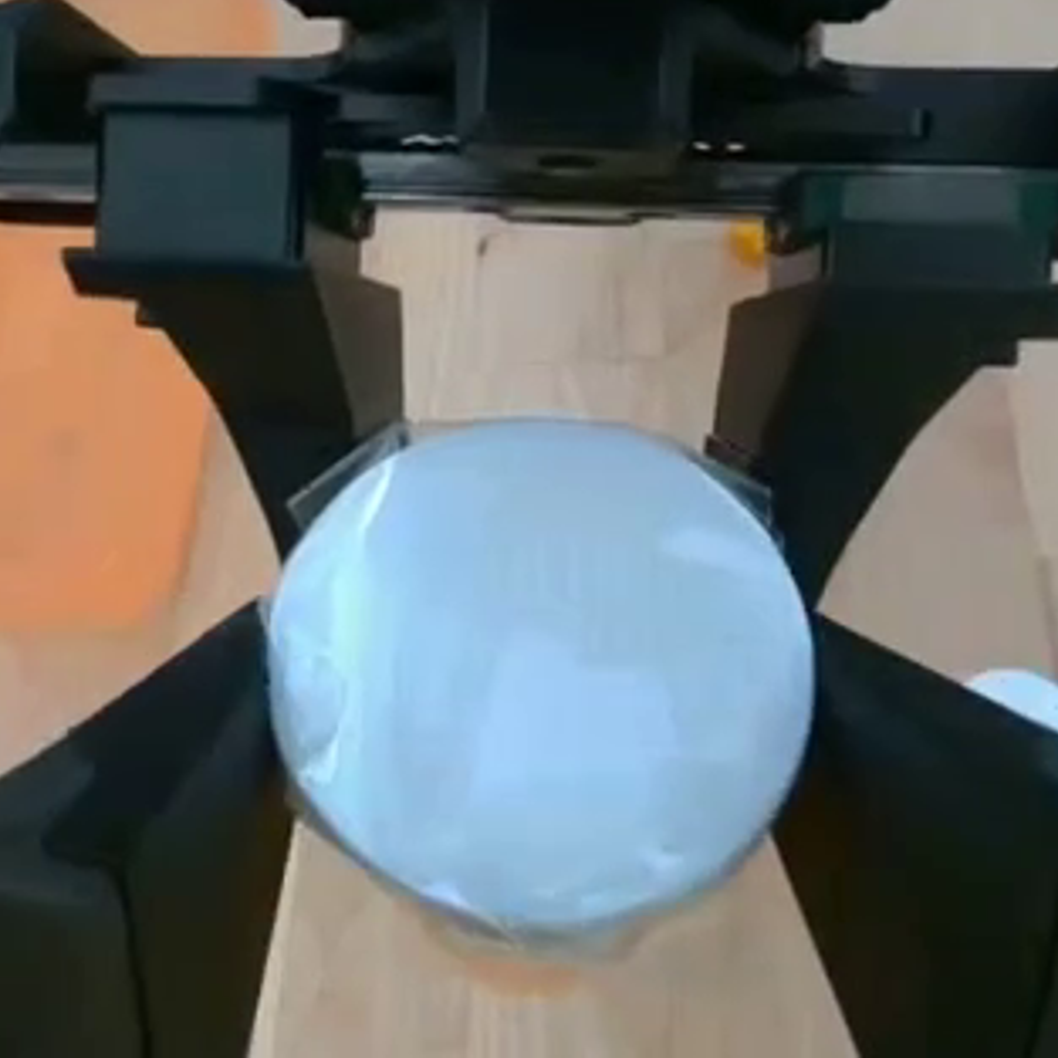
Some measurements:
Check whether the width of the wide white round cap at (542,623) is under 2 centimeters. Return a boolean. false
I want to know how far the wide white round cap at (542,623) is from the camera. 8.8 centimeters
